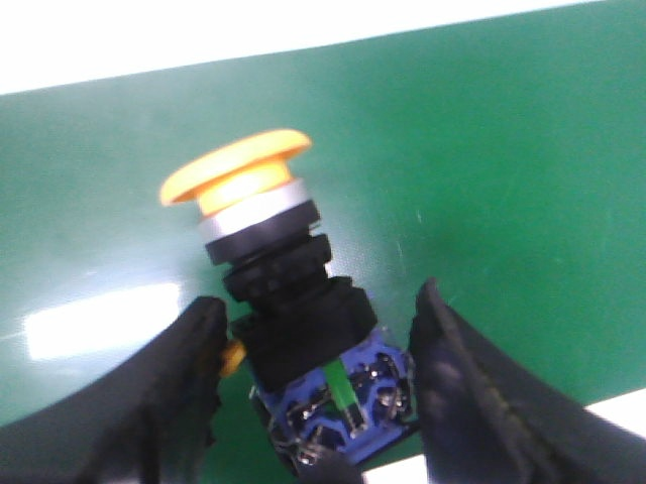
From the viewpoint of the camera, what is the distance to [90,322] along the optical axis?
0.547 feet

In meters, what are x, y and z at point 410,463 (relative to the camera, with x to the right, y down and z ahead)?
(0.030, 0.086, 0.176)

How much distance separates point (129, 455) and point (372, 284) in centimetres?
12.0

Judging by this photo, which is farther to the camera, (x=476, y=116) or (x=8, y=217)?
(x=476, y=116)

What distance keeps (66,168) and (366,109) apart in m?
0.109

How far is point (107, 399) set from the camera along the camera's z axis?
74mm

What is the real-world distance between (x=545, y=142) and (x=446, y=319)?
0.123m

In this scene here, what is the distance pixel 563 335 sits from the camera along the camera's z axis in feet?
0.611

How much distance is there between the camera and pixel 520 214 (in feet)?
0.625

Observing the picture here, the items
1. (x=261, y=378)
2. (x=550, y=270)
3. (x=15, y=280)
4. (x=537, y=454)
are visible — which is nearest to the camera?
(x=537, y=454)

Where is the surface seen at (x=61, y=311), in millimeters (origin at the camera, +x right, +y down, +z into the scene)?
(-87, 30, 166)

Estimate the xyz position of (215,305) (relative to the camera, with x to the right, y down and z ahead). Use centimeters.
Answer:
(-2.5, 2.0, 11.3)

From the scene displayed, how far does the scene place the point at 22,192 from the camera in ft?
0.553

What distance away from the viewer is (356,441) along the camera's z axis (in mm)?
118

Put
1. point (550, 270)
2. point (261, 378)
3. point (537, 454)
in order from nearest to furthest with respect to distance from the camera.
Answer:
point (537, 454), point (261, 378), point (550, 270)

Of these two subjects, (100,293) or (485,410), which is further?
(100,293)

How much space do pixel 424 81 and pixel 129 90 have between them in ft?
0.358

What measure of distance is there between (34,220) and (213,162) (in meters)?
0.091

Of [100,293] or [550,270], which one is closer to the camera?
[100,293]

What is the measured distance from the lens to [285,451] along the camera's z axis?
4.70 inches

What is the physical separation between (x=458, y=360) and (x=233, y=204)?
0.060 metres

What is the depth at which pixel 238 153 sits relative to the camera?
0.375 feet

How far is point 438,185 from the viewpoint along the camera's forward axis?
7.39 inches
